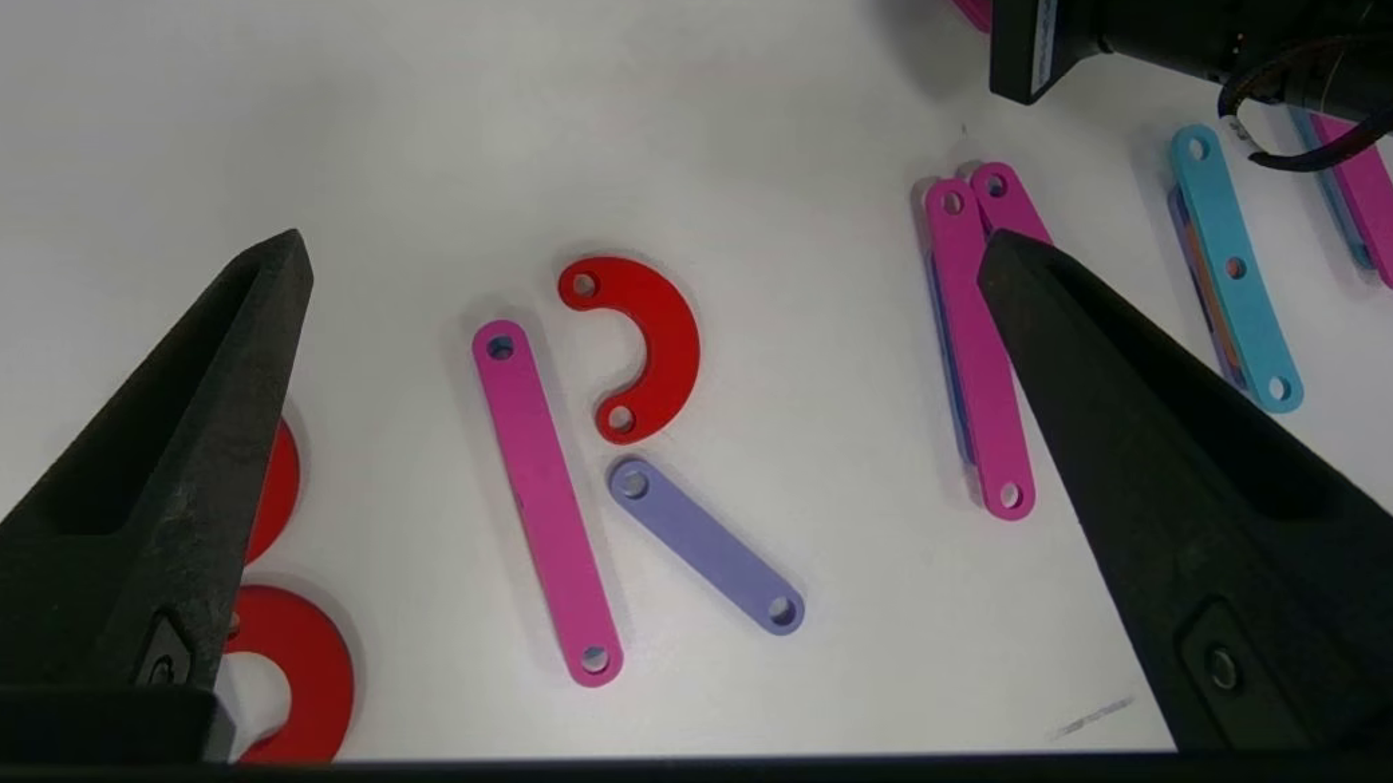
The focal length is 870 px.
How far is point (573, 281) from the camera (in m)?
0.317
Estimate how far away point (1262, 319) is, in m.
0.341
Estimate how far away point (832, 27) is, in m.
0.343
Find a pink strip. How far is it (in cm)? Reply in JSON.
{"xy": [531, 450], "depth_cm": 30.2}
